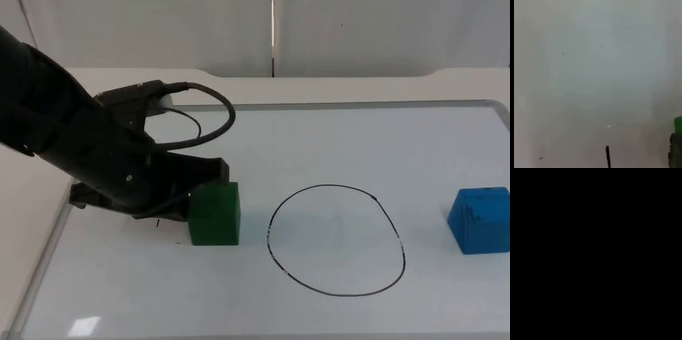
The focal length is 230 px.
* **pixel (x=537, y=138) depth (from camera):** 12.4 centimeters.
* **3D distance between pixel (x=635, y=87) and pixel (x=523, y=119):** 6.9 centimeters.
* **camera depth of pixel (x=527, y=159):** 12.2 centimeters.
